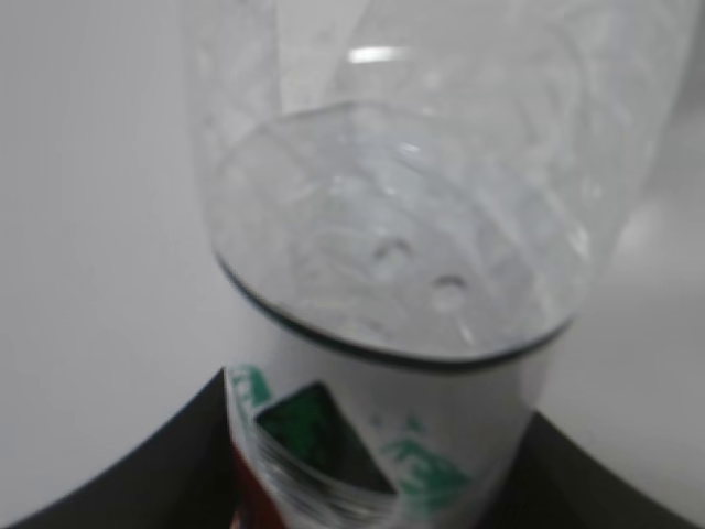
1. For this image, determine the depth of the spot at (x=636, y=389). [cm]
It's roughly 17.8 centimeters from the lens.
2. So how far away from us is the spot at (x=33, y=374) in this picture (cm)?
The camera is 30.0 centimeters from the spot at (x=33, y=374).
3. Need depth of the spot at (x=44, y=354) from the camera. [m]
Close to 0.305 meters.
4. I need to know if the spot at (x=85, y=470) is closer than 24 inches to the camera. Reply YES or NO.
YES.
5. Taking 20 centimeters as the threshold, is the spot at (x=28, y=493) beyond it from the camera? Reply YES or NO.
YES.
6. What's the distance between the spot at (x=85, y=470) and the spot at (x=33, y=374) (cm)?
About 6.1 centimeters apart.
